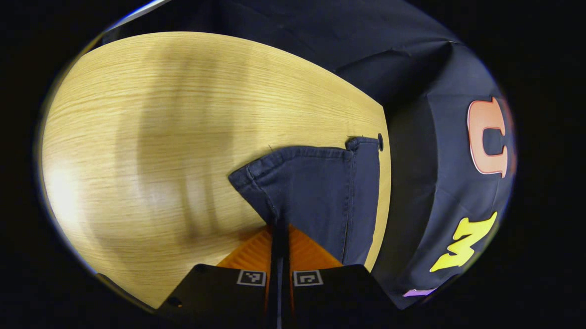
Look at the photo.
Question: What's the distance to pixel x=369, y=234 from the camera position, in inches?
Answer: 13.1 inches

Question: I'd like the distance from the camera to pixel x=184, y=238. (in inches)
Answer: 3.5 inches

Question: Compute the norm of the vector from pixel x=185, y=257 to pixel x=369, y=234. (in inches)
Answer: 15.3 inches

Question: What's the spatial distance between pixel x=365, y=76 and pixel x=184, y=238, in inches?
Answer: 28.1 inches

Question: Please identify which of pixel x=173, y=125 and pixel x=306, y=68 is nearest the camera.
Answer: pixel x=173, y=125

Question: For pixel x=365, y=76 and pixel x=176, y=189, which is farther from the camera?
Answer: pixel x=365, y=76

